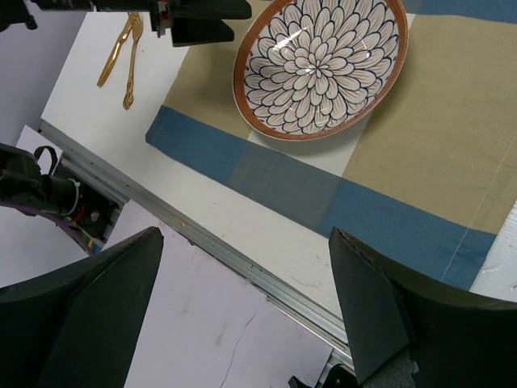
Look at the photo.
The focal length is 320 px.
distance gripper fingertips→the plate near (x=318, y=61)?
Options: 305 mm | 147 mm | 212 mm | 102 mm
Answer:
305 mm
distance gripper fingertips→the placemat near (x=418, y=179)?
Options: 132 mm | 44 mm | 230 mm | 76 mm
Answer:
230 mm
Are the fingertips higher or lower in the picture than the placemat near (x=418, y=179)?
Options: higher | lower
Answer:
lower
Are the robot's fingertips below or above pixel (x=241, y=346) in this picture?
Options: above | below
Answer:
above
